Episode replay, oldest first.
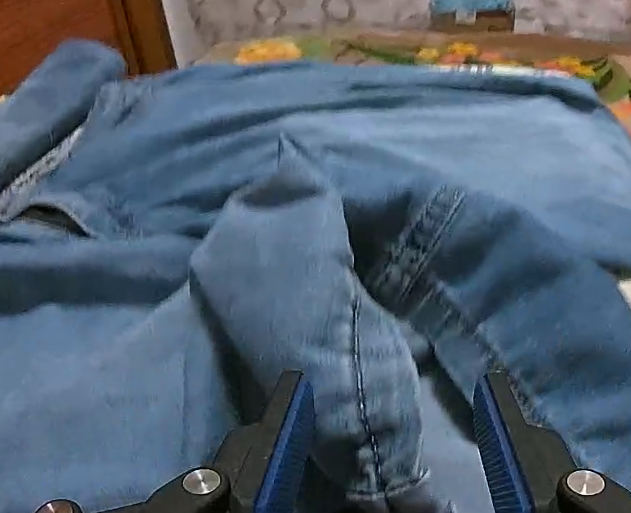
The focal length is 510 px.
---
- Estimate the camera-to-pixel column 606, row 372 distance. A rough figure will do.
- Pixel column 606, row 372 sits about 14 cm away.
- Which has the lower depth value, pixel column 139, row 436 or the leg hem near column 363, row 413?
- The leg hem near column 363, row 413, by the look of it.
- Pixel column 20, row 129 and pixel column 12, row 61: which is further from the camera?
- I think pixel column 12, row 61.
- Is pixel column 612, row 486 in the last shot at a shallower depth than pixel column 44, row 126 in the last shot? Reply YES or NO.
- YES
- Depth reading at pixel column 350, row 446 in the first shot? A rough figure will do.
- That's 12 cm.
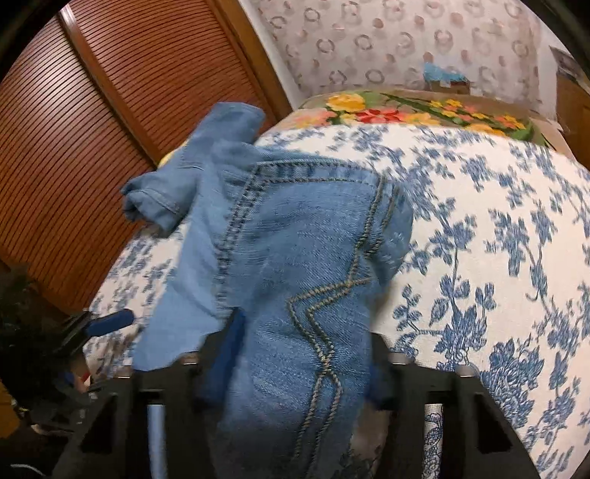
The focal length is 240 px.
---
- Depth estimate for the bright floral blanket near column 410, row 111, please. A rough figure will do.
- 89 cm or so.
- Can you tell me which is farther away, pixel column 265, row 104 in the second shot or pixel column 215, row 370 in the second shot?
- That would be pixel column 265, row 104 in the second shot.
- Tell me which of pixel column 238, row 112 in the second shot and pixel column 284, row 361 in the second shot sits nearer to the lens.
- That would be pixel column 284, row 361 in the second shot.
